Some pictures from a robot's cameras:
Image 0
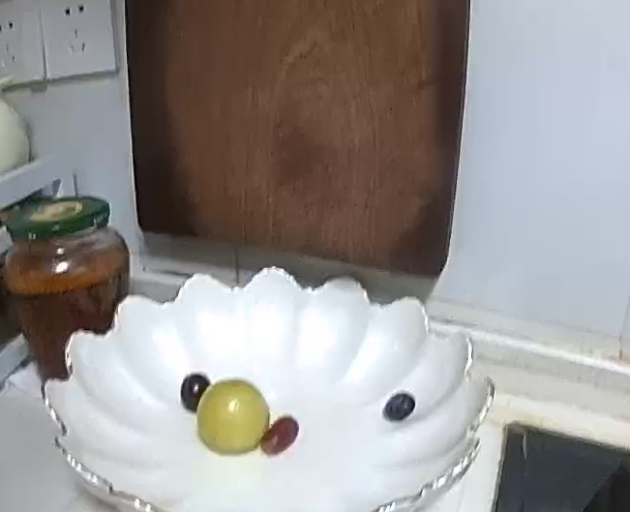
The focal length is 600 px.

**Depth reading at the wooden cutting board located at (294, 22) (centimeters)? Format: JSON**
{"value_cm": 41.4}

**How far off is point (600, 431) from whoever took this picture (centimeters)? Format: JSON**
{"value_cm": 42.2}

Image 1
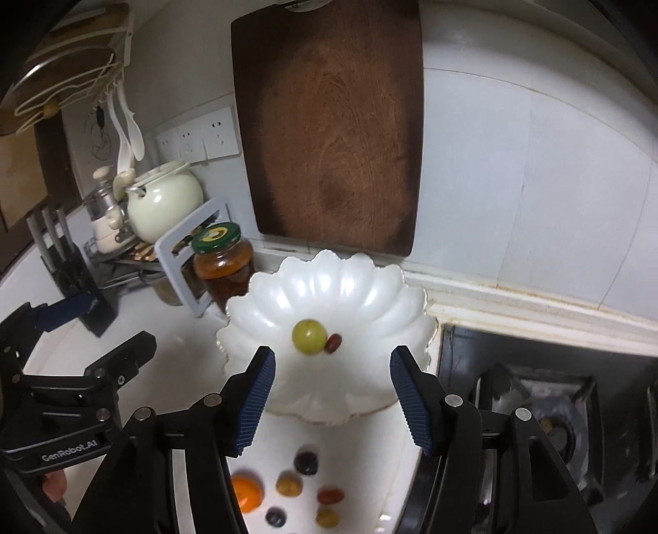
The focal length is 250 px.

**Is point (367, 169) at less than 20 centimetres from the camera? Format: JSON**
{"value": false}

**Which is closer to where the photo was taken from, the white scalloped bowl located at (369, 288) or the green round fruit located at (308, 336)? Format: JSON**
{"value": "green round fruit"}

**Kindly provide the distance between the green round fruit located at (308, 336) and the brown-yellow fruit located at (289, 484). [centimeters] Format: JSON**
{"value_cm": 18.7}

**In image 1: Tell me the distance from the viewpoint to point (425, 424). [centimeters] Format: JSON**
{"value_cm": 6.9}

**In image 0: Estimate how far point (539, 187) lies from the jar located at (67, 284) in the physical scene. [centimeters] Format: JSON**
{"value_cm": 35.4}

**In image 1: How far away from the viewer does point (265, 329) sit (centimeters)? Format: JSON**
{"value_cm": 37.4}

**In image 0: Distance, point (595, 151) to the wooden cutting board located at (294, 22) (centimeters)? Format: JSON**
{"value_cm": 23.1}

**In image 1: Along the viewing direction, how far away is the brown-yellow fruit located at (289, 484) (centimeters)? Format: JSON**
{"value_cm": 19.7}

